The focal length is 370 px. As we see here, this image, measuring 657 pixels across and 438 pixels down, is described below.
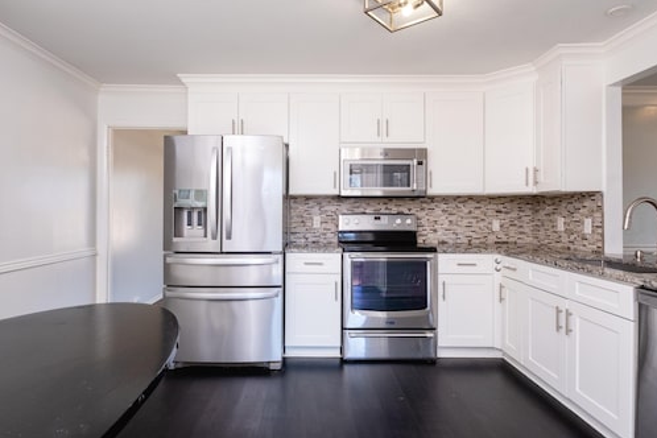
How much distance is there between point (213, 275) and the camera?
2.82 meters

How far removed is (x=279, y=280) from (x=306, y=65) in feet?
5.58

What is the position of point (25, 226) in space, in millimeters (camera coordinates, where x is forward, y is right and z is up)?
(2674, -2090, -48)

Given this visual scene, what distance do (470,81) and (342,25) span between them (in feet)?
4.66

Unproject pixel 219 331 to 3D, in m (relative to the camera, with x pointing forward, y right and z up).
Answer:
(2.80, -0.80, -0.84)

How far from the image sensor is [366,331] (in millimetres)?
2918

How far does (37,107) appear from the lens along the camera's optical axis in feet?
9.16

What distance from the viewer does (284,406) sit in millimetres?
2284

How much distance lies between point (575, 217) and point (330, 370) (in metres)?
2.25

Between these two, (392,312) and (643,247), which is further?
(643,247)

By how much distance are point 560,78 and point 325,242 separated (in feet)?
7.51

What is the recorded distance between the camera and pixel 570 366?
6.71 ft

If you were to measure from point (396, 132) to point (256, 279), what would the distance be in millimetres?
1699

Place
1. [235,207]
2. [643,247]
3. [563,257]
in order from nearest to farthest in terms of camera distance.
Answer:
[563,257] < [235,207] < [643,247]

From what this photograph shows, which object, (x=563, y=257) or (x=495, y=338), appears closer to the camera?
(x=563, y=257)

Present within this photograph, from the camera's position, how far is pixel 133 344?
3.66 ft

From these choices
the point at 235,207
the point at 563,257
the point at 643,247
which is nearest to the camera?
the point at 563,257

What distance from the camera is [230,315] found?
281 cm

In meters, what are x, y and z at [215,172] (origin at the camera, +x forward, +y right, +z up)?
(2.80, -0.83, 0.35)

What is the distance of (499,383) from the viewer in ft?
8.28

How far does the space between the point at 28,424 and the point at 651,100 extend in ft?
16.3

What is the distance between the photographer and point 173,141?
284 cm

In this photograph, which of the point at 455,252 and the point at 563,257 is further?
the point at 455,252
